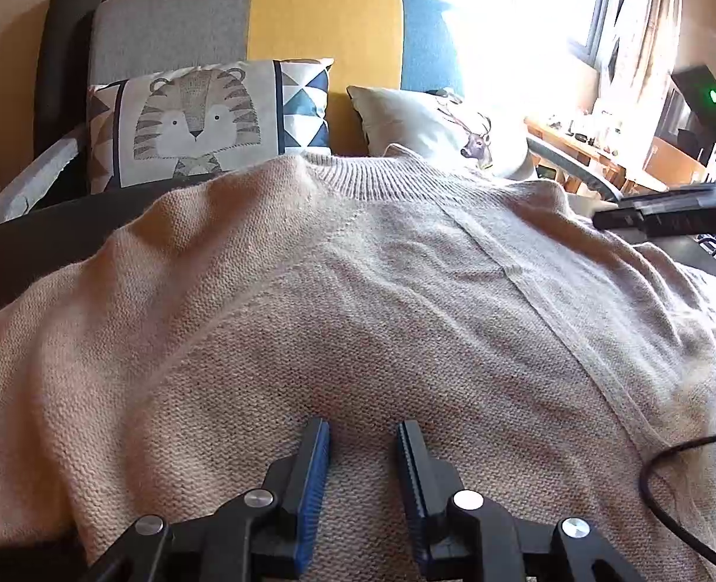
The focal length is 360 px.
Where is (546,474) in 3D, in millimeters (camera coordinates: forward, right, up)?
(109, 71, -66)

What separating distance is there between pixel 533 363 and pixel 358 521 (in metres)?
0.103

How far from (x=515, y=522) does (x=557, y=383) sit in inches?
3.65

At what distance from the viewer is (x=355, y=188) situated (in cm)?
25.1

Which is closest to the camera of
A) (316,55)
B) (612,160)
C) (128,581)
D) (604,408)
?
(128,581)

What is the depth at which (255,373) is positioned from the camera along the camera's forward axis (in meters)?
0.130

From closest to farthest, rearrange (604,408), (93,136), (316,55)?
1. (604,408)
2. (93,136)
3. (316,55)

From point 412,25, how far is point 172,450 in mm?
997

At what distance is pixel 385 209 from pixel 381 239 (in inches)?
1.52

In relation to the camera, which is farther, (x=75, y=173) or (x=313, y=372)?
(x=75, y=173)

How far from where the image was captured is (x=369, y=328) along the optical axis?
15.0cm

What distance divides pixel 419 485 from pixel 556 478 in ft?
0.222

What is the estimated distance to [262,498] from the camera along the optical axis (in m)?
0.074

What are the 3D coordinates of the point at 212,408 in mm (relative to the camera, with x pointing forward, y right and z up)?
(116, -52, -40)

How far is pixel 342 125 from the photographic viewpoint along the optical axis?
757 mm

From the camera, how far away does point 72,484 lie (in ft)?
0.261

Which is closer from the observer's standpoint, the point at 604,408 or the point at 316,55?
the point at 604,408

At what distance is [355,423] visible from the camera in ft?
0.398

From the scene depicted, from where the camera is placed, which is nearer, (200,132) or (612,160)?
(200,132)

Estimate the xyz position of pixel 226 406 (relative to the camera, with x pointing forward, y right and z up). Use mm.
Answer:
(118, -47, -40)

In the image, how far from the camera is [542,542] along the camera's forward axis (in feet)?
0.192

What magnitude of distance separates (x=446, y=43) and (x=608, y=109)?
95.0 centimetres

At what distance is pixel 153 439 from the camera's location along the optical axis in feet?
0.335
